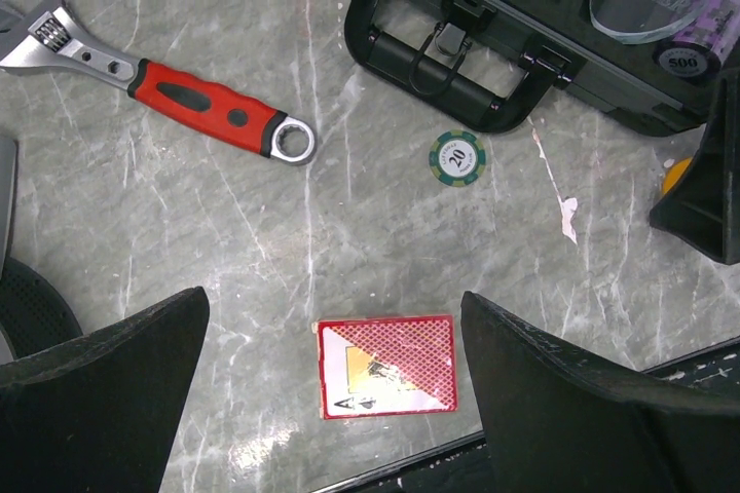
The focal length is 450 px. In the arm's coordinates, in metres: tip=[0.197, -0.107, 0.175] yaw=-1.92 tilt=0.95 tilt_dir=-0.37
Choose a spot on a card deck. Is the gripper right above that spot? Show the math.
Card deck: pixel (386, 366)
Going straight down, the gripper lands at: (336, 288)
Gap right in the image ~ 0.035 m
Gap up in the image ~ -0.050 m
Image right, in the arm's axes = (cos(yaw), sin(yaw)) = (cos(-1.92), sin(-1.92)) = (-0.342, -0.940)
Image up, in the arm's axes = (-sin(yaw), cos(yaw)) = (0.940, -0.342)
Move = gap right * image right + gap up * image up = 0.035 * (-0.342, -0.940) + (-0.050) * (0.940, -0.342) = (-0.059, -0.016) m
New position = tip + move = (0.197, -0.107) + (-0.059, -0.016) = (0.138, -0.123) m
Distance to move = sqrt((-0.059)**2 + (-0.016)**2) = 0.061 m
Lined up (within 0.02 m)? 0.061 >= 0.02, so no
